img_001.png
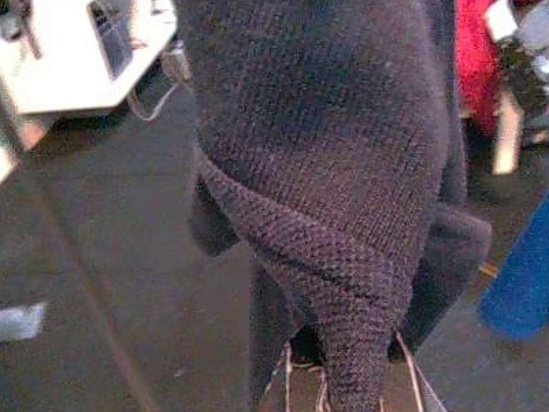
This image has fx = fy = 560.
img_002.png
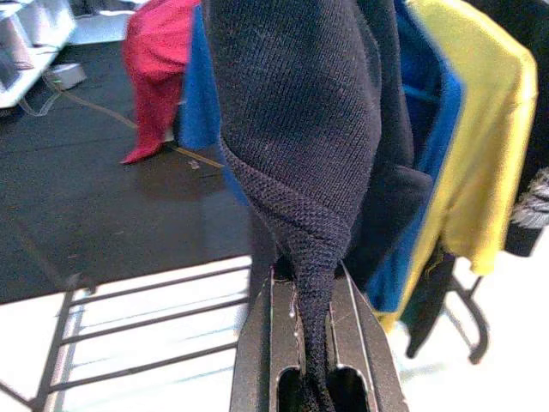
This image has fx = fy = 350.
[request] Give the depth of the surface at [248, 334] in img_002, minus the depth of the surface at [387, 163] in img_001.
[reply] -0.8 in
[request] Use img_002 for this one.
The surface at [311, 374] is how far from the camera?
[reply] 2.7 in
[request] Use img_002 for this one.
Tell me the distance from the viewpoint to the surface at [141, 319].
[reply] 36.6 in
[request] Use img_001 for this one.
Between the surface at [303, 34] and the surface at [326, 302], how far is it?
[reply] 1.7 in
